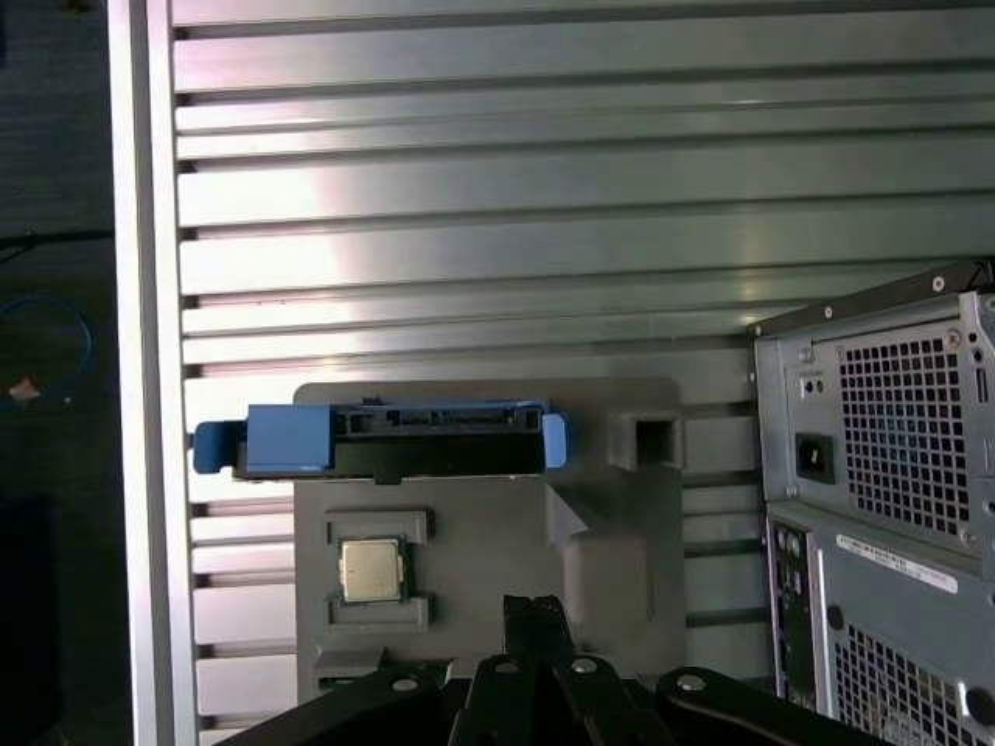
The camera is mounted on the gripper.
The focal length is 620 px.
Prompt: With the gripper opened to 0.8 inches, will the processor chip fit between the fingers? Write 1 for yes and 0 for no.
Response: 0

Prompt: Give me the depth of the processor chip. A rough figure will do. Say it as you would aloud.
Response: thirteen inches

